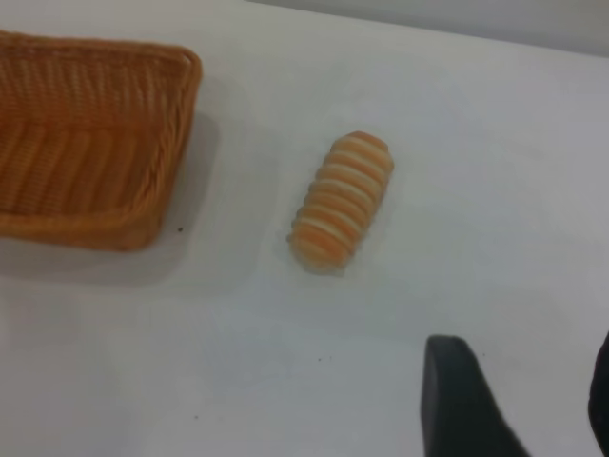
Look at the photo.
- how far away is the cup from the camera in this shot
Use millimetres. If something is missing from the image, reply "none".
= none
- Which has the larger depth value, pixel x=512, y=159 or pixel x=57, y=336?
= pixel x=512, y=159
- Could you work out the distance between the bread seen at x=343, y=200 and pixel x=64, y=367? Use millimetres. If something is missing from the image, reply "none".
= 265
